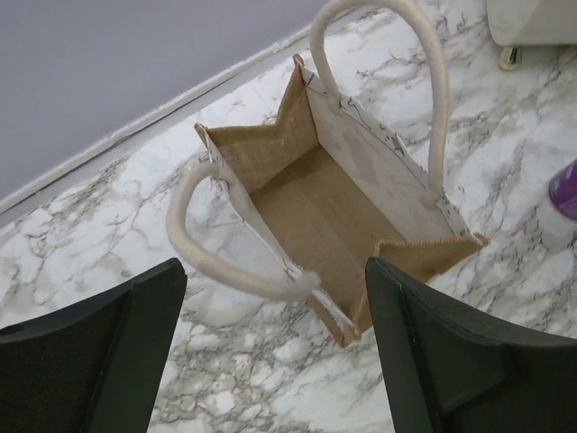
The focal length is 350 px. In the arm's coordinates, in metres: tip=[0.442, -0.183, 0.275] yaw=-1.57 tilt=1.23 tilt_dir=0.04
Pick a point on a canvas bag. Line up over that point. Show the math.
Canvas bag: at (329, 187)
Where the gripper would land: (313, 319)
Error right in the image ≈ 0.025 m
Error up in the image ≈ 0.151 m
Image right, in the arm's axes = (cos(yaw), sin(yaw)) = (cos(-1.57), sin(-1.57)) = (0.001, -1.000)
Image up, in the arm's axes = (-sin(yaw), cos(yaw)) = (1.000, 0.001)
Move = error right × image right + error up × image up = 0.025 × (0.001, -1.000) + 0.151 × (1.000, 0.001) = (0.151, -0.025) m
Target = tip + move = (0.442, -0.183) + (0.151, -0.025) = (0.593, -0.208) m
Length of the move = √(0.151² + (-0.025)²) = 0.153 m
Lined up already (within 0.02 m)? 0.153 ≥ 0.02, so no
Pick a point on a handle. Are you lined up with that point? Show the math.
Handle: at (437, 151)
Where the gripper would land: (313, 319)
Error right in the image ≈ 0.095 m
Error up in the image ≈ 0.085 m
Image right, in the arm's axes = (cos(yaw), sin(yaw)) = (cos(-1.57), sin(-1.57)) = (0.001, -1.000)
Image up, in the arm's axes = (-sin(yaw), cos(yaw)) = (1.000, 0.001)
Move = error right × image right + error up × image up = 0.095 × (0.001, -1.000) + 0.085 × (1.000, 0.001) = (0.085, -0.095) m
Target = tip + move = (0.442, -0.183) + (0.085, -0.095) = (0.527, -0.278) m
Length of the move = √(0.085² + (-0.095)²) = 0.127 m
Lined up (within 0.02 m)? 0.127 ≥ 0.02, so no
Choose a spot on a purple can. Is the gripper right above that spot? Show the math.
Purple can: at (563, 184)
Where the gripper would land: (313, 319)
Error right in the image ≈ 0.265 m
Error up in the image ≈ 0.124 m
Image right, in the arm's axes = (cos(yaw), sin(yaw)) = (cos(-1.57), sin(-1.57)) = (0.001, -1.000)
Image up, in the arm's axes = (-sin(yaw), cos(yaw)) = (1.000, 0.001)
Move = error right × image right + error up × image up = 0.265 × (0.001, -1.000) + 0.124 × (1.000, 0.001) = (0.124, -0.265) m
Target = tip + move = (0.442, -0.183) + (0.124, -0.265) = (0.566, -0.448) m
Length of the move = √(0.124² + (-0.265)²) = 0.293 m
Lined up (within 0.02 m)? 0.293 ≥ 0.02, so no
